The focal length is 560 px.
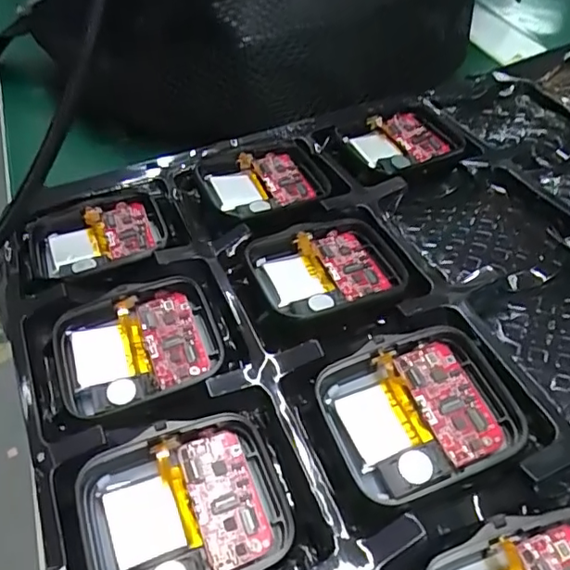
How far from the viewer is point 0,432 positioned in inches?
35.29

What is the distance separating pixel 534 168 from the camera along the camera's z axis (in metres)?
0.209

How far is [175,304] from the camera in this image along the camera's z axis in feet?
0.530

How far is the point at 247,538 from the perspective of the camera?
121 mm

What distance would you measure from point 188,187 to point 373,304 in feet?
0.274

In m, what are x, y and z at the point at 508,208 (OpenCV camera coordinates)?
(0.078, -0.027, 0.195)

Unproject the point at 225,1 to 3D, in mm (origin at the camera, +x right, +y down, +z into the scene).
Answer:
(-29, -140, 277)

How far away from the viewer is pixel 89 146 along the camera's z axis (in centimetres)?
29.4

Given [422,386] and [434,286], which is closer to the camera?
[422,386]

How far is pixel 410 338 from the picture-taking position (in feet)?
0.465

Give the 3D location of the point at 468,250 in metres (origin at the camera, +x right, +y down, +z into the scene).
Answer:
(0.058, -0.011, 0.177)

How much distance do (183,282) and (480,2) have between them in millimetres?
384

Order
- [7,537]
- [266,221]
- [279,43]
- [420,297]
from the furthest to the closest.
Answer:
[7,537], [279,43], [266,221], [420,297]

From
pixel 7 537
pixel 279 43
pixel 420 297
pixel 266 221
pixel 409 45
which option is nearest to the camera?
pixel 420 297

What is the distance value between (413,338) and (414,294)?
20 millimetres

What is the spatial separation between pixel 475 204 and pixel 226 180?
89mm

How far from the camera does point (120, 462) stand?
0.421 feet

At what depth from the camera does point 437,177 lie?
0.663ft

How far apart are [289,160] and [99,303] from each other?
87 millimetres

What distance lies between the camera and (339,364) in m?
0.137

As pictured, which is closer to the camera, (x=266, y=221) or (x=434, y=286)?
(x=434, y=286)

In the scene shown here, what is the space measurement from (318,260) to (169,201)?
0.062 metres

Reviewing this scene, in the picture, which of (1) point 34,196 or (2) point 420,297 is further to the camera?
(1) point 34,196
